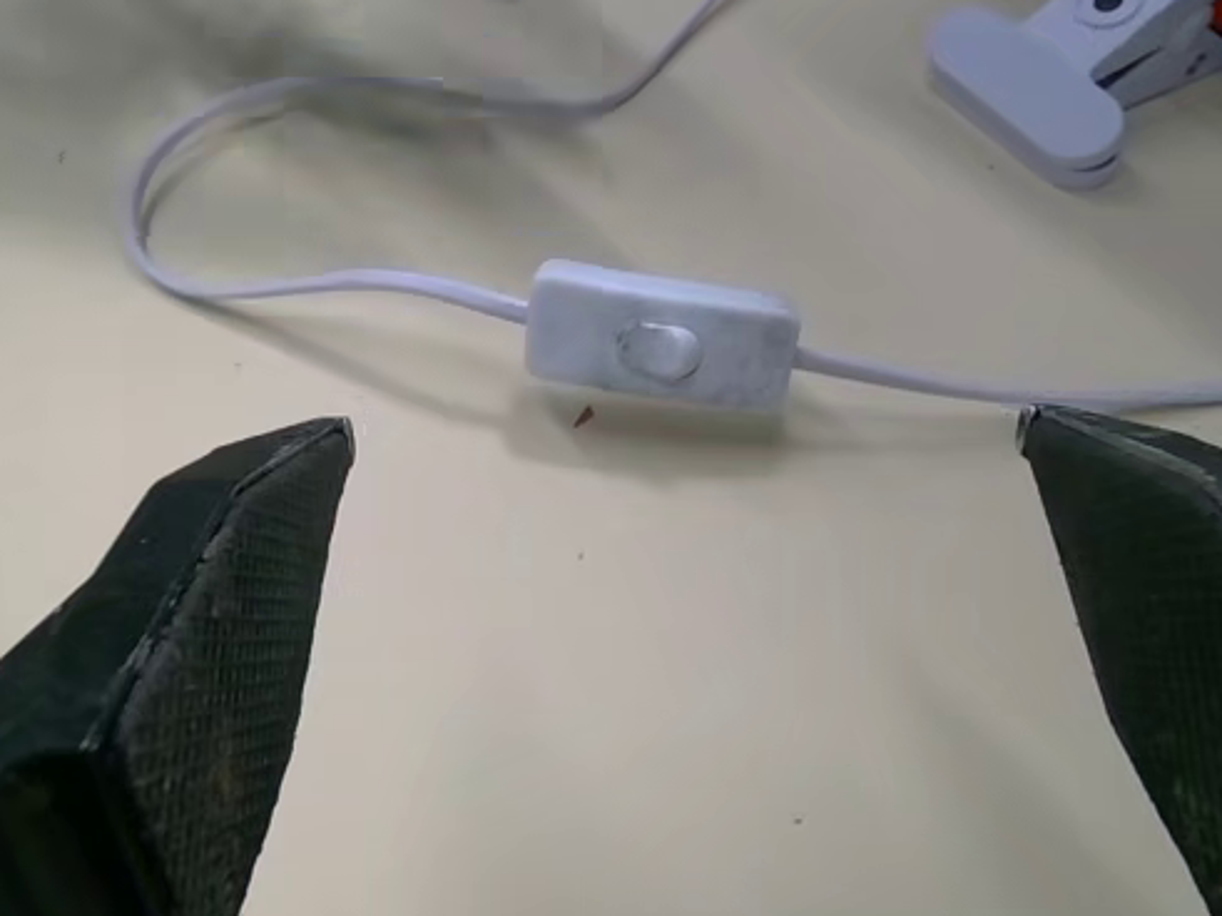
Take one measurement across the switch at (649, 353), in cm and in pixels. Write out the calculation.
Physical size ≈ 1.8 cm
Edges: (618, 353), (700, 353)
Apparent size = 700 − 618 = 82 px
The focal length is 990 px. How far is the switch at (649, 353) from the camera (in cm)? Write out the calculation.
Depth = focal length × physical size / apparent size = 990 × 1.8 / 82 = 21.7 cm
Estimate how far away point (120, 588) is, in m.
0.066
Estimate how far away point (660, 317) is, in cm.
20.9
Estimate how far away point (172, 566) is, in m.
0.068
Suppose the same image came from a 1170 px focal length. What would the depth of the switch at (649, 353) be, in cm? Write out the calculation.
Depth = focal length × physical size / apparent size = 1170 × 1.8 / 82 = 25.7 cm
